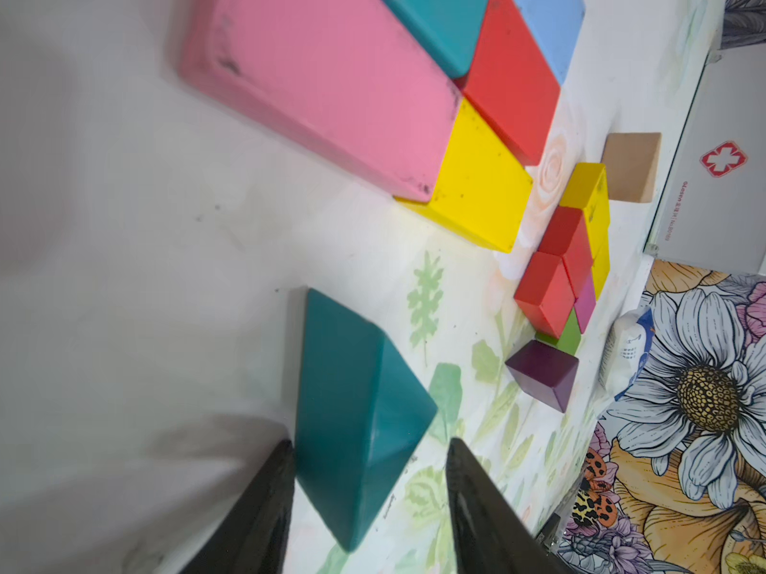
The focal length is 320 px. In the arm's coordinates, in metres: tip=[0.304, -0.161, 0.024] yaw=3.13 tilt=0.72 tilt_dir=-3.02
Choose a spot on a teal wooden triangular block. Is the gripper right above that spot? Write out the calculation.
Teal wooden triangular block: pixel (356, 413)
Going straight down, the gripper lands at: (340, 424)
Gap right in the picture ≈ -0.009 m (as if seen from straight overhead; perspective puts the point's pixel right of the landing spot)
Gap up in the picture ≈ 0.026 m
Picture right, in the arm's axes = (cos(yaw), sin(yaw)) = (cos(3.13), sin(3.13)) = (-1.000, 0.012)
Picture up, in the arm's axes = (-sin(yaw), cos(yaw)) = (-0.012, -1.000)
Move = gap right × picture right + gap up × picture up = -0.009 × (-1.000, 0.012) + 0.026 × (-0.012, -1.000) = (0.009, -0.026) m
Goal = tip + move = (0.304, -0.161) + (0.009, -0.026) = (0.313, -0.187) m
Distance to move = √(0.009² + (-0.026)²) = 0.028 m
Lined up (within 0.02 m)? 0.028 ≥ 0.02, so no
